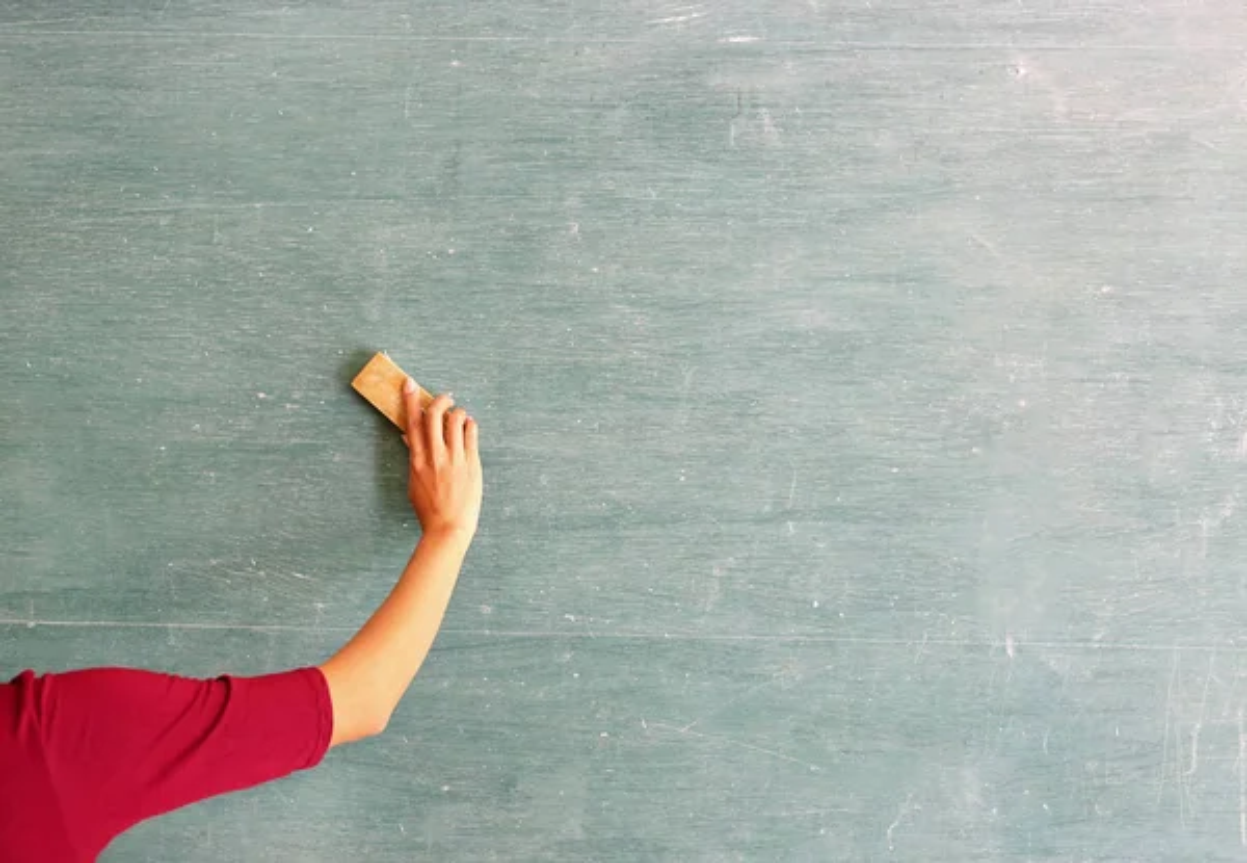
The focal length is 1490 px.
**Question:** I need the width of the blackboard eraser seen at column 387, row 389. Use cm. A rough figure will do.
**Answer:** Around 5 cm, I'd say.

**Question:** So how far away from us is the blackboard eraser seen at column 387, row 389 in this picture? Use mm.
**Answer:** The depth is 1537 mm.

